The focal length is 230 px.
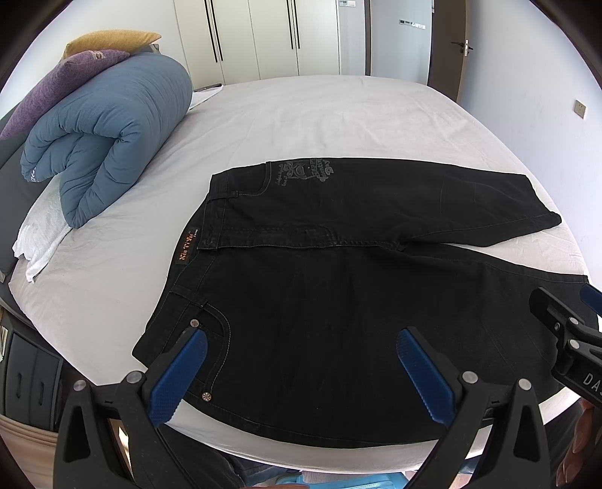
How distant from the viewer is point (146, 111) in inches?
15.47

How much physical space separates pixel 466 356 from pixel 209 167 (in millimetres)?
563

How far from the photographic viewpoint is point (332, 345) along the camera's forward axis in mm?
219

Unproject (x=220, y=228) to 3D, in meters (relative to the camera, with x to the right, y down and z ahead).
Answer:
(-0.118, -0.043, 0.319)

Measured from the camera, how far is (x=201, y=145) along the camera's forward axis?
0.532 m

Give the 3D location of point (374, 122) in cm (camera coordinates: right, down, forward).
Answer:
(20.6, -38.3, 54.9)

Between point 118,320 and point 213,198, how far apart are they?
255 mm

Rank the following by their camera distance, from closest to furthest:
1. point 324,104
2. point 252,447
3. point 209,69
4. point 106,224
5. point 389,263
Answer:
1. point 252,447
2. point 389,263
3. point 106,224
4. point 324,104
5. point 209,69

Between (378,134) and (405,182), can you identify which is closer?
(405,182)

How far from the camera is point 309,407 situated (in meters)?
0.183

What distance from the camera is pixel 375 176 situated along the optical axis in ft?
1.232

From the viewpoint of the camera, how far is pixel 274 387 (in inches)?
7.76

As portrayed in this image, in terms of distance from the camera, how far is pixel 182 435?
170 millimetres

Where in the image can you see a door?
[448, 45]

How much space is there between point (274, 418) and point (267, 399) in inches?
0.82

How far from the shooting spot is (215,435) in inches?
6.86

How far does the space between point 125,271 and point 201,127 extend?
0.554 m

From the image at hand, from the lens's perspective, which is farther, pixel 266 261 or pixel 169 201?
pixel 169 201
